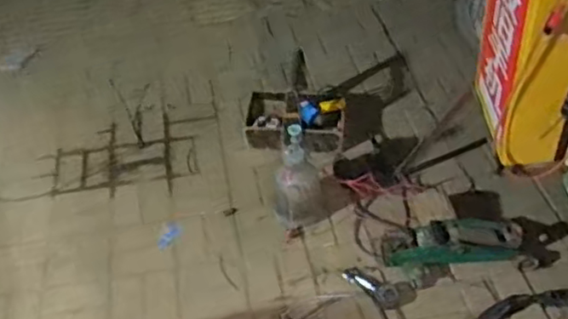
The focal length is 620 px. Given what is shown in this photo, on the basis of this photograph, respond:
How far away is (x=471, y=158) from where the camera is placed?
1.924 metres

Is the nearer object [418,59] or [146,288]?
[146,288]

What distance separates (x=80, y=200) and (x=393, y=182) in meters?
1.002

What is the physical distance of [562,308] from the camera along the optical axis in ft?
5.293

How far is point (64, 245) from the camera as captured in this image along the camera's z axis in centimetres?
182.7

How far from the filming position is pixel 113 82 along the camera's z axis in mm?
2431

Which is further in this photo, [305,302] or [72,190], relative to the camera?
[72,190]

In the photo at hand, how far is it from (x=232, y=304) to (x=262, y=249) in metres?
0.195

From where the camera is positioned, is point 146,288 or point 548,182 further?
point 548,182

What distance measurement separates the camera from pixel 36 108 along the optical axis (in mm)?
2379

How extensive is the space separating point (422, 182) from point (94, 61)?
1477 millimetres

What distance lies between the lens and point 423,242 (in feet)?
5.403

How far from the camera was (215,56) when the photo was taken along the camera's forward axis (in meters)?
2.503

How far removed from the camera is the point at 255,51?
248.9cm

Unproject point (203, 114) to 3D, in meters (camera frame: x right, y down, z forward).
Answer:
(-0.297, -0.166, 2.284)

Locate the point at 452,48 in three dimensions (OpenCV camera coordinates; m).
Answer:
(0.598, -0.391, 2.240)

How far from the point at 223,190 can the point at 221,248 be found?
0.216 m

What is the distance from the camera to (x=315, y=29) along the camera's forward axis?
2.654 meters

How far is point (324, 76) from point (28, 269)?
132.3 cm

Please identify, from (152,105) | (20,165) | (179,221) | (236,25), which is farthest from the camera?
(236,25)

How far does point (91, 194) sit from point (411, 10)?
1428 mm

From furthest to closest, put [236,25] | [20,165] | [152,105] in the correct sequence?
[236,25] > [152,105] > [20,165]

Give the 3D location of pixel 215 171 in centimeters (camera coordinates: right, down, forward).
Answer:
(-23.0, 4.0, 203.9)
